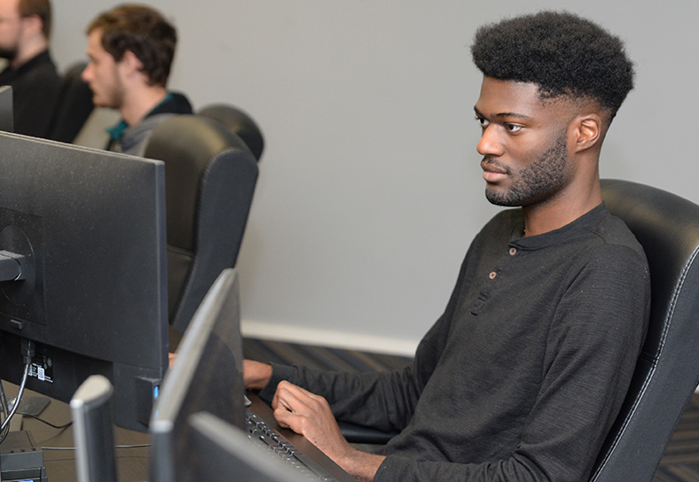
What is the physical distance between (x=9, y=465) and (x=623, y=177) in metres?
2.38

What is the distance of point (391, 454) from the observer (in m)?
1.41

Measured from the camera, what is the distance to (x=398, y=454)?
1.35 m

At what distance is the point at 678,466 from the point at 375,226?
55.1 inches

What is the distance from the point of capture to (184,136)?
1.91m

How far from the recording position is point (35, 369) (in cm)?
101

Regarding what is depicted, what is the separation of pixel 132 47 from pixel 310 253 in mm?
1117

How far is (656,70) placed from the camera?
2.85 m

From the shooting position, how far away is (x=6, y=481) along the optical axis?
1.03 meters

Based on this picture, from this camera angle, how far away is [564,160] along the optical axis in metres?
1.30

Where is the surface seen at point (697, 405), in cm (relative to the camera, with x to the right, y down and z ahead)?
(124, 59, 297)

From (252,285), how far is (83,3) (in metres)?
1.44

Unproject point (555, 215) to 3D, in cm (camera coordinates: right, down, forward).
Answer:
(33, -4, 134)

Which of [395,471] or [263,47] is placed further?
[263,47]

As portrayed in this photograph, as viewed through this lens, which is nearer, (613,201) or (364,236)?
(613,201)

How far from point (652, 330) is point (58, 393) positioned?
804 millimetres

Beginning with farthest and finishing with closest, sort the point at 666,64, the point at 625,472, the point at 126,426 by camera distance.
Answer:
1. the point at 666,64
2. the point at 625,472
3. the point at 126,426

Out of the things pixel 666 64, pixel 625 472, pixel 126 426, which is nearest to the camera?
pixel 126 426

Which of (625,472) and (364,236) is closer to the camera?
(625,472)

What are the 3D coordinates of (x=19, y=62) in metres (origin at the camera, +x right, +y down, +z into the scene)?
(-1.41, -0.76, 3.54)

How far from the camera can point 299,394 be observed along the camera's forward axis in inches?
55.4

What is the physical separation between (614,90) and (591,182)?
0.50 feet

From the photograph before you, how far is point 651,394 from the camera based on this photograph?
3.75 ft
